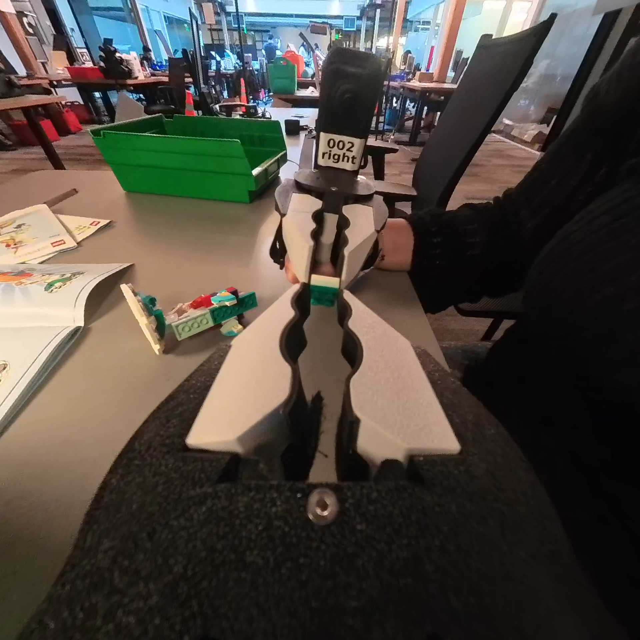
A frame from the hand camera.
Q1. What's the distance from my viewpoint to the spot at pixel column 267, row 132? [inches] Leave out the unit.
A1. 22.9

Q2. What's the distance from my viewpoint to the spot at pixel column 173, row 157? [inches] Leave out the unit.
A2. 18.1

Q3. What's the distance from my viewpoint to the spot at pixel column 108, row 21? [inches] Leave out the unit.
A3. 178.8

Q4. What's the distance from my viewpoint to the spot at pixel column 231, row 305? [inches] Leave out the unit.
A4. 10.1

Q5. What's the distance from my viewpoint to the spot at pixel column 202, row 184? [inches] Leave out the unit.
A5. 19.2

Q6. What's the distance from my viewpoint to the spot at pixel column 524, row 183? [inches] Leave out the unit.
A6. 11.6

